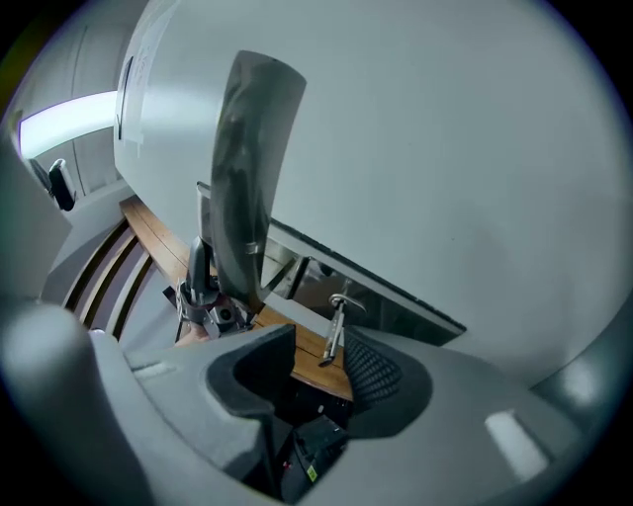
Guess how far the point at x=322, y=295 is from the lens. In this image, the depth of the point at x=322, y=295 is roughly 129 mm.
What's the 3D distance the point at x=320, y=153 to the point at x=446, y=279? Between the point at x=320, y=153 and the point at x=446, y=279, the distance is 131 mm.
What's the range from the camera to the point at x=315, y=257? The depth of the point at x=315, y=257 is 115 mm.
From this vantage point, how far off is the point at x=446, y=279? The z-distance from the camera to the point at x=446, y=279 is 95 mm.
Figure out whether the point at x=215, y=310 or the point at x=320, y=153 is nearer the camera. Comparing the point at x=320, y=153 and the point at x=215, y=310, the smaller distance from the camera belongs to the point at x=320, y=153.
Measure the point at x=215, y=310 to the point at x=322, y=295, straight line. The 3D distance between the point at x=215, y=310 and the point at x=322, y=295 comes to 163 mm.
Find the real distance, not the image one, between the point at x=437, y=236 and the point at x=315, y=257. Taking depth into account, the point at x=437, y=236 and the point at x=315, y=257 are 91 mm apart.
